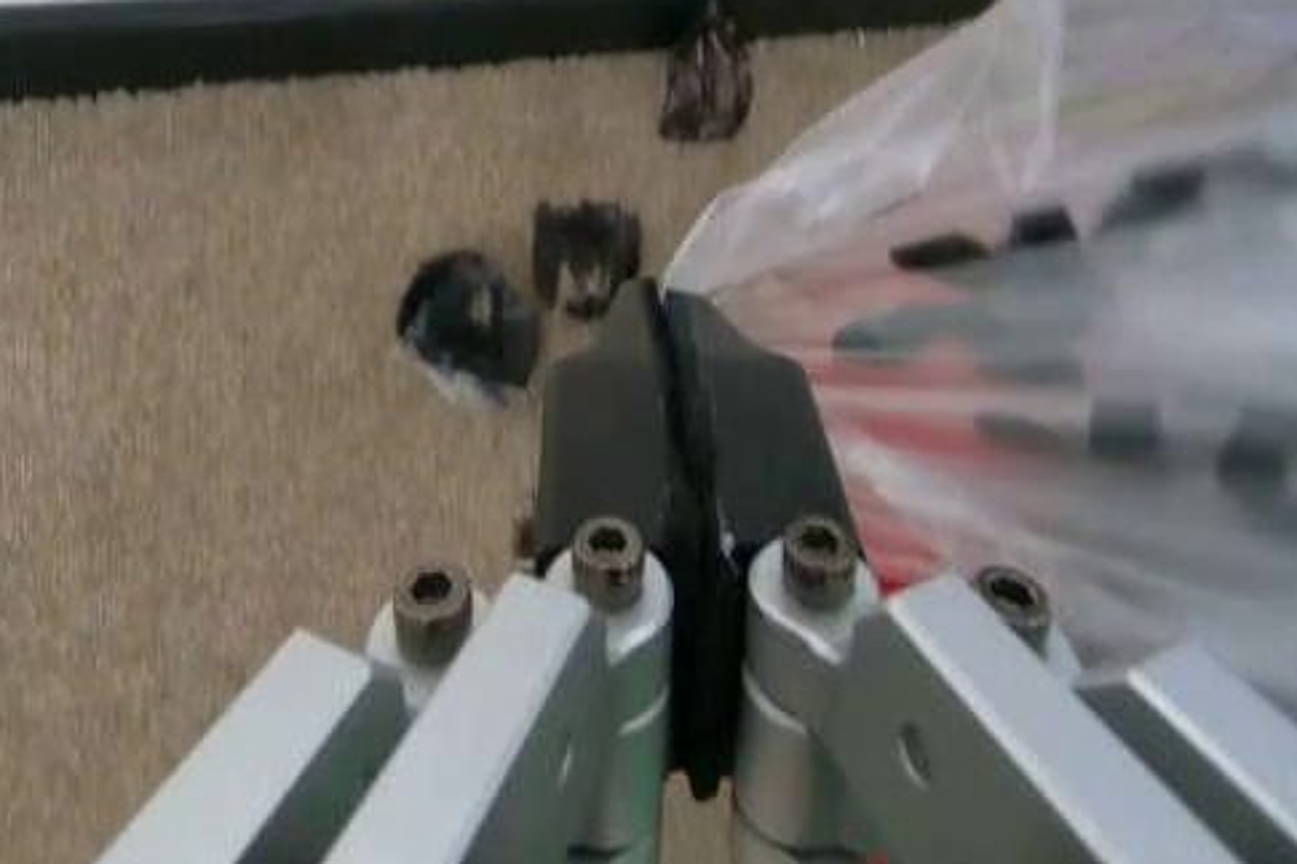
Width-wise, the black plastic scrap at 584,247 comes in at 6 cm.
